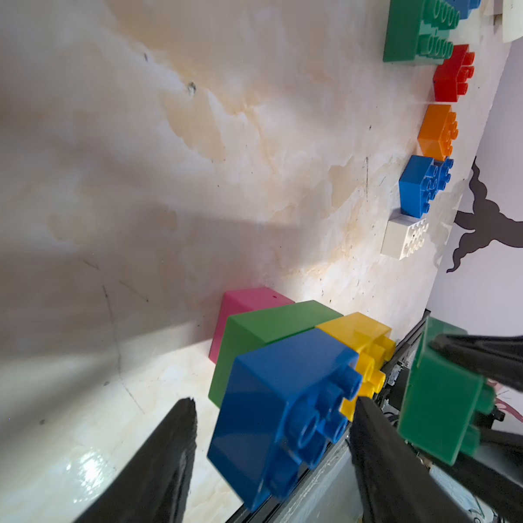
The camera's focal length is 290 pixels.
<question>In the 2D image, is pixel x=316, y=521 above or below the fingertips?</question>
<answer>below</answer>
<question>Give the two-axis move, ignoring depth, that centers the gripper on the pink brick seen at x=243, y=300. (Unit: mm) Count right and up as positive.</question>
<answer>[-12, 14]</answer>
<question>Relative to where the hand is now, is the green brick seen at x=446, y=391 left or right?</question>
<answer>right</answer>
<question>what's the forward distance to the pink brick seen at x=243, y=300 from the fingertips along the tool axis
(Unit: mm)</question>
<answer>41</answer>
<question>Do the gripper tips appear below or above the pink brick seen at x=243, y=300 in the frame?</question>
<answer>below</answer>
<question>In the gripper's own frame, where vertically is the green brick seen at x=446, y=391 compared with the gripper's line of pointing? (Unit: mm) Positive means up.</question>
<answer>1</answer>
